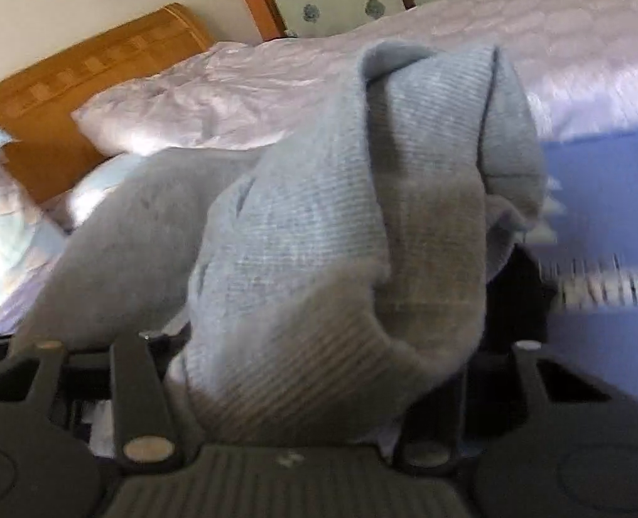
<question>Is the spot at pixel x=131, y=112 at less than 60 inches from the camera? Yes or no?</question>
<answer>Yes.</answer>
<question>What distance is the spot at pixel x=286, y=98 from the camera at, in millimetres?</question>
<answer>1085 millimetres.</answer>
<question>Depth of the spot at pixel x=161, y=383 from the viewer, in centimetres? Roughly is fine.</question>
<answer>8 centimetres.</answer>
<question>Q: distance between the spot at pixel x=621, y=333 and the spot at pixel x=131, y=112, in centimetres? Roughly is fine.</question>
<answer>120 centimetres.</answer>
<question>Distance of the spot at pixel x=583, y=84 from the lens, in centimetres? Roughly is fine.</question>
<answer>54 centimetres.</answer>
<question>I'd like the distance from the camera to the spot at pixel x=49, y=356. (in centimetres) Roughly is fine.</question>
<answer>8 centimetres.</answer>
